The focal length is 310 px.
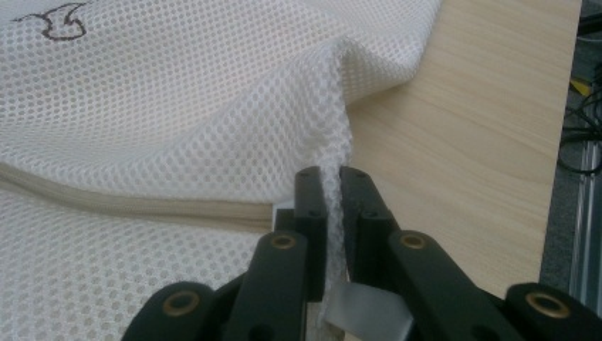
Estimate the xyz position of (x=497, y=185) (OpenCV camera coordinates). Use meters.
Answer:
(0.113, 0.009, 0.175)

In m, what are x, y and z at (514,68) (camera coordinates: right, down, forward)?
(0.144, -0.068, 0.206)

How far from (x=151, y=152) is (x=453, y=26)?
214 millimetres

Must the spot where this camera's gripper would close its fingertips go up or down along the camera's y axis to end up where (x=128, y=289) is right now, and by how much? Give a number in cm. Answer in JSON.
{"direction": "down", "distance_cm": 3.9}

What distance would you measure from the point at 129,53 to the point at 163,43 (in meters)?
0.021

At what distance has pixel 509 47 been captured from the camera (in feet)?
0.697

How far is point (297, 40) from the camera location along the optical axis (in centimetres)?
20.0

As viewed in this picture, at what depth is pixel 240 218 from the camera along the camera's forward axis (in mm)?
151

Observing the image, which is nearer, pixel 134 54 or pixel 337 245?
pixel 337 245

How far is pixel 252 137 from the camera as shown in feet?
0.463

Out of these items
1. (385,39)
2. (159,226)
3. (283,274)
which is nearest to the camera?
(283,274)

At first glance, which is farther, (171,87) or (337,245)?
(171,87)

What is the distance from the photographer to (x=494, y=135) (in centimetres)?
18.7

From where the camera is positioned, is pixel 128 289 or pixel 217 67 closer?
pixel 128 289

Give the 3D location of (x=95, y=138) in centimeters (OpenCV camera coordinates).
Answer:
(-11.3, -1.7, 16.9)

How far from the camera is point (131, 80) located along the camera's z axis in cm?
18.3

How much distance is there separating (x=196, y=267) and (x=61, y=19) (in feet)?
0.564

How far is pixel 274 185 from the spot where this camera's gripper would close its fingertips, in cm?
3.5

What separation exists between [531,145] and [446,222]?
0.254 ft

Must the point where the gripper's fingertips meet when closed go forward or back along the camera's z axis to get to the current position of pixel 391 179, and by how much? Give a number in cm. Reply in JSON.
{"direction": "forward", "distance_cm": 6.1}

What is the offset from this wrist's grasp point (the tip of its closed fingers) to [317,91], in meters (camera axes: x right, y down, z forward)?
(-0.002, -0.038, 0.010)

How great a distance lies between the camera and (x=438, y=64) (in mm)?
203

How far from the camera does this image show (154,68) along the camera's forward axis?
7.31 inches

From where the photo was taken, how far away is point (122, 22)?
182 millimetres

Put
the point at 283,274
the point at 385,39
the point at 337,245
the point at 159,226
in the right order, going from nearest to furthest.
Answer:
the point at 283,274, the point at 337,245, the point at 159,226, the point at 385,39

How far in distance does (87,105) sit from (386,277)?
7.39 inches

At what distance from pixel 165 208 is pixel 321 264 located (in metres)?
0.096
